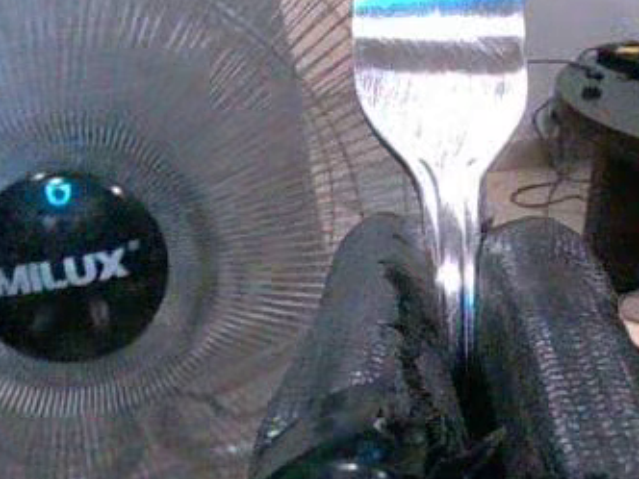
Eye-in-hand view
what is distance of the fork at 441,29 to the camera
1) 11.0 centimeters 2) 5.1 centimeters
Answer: 1
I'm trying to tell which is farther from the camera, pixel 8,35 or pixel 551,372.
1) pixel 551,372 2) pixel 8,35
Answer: 2
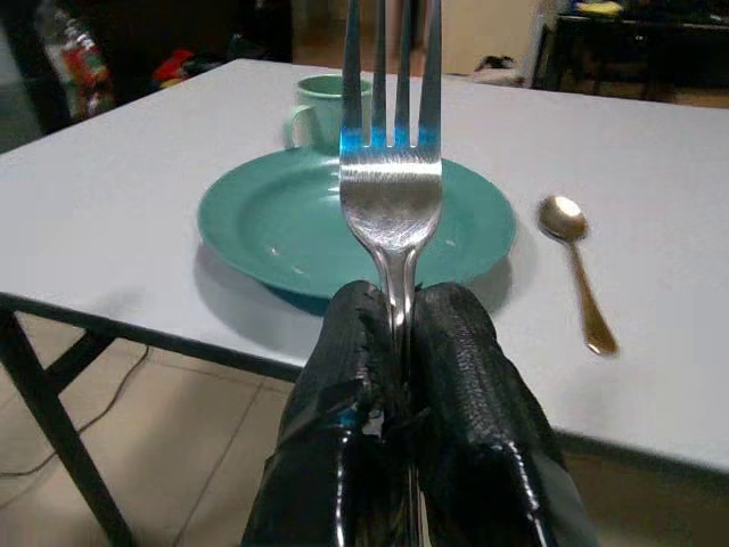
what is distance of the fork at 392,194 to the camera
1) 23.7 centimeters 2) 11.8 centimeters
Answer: 2
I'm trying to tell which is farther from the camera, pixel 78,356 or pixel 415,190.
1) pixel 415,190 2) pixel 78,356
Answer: 2
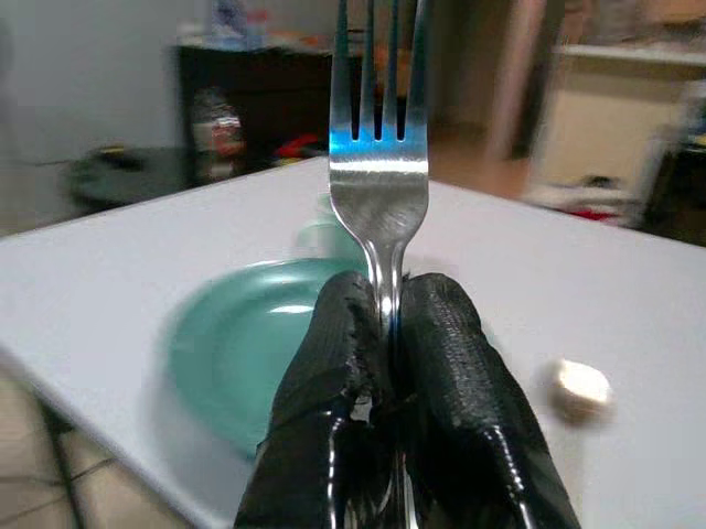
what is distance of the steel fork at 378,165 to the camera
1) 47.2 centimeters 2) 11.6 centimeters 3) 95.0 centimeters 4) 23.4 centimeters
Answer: 2
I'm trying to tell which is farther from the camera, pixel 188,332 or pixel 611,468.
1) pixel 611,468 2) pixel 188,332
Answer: 2
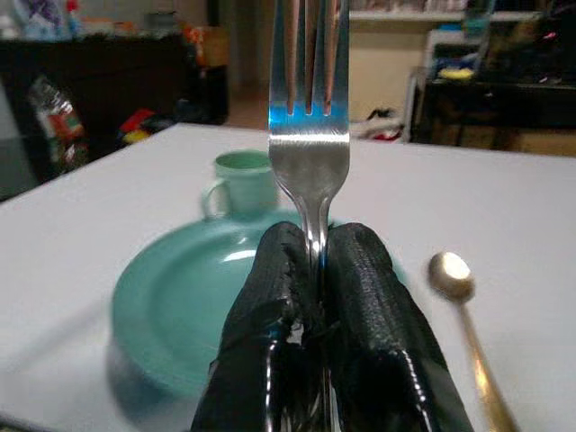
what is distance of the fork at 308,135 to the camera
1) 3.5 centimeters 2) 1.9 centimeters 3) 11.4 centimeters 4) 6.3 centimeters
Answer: 3
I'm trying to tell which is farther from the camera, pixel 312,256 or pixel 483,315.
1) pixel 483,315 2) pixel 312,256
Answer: 1
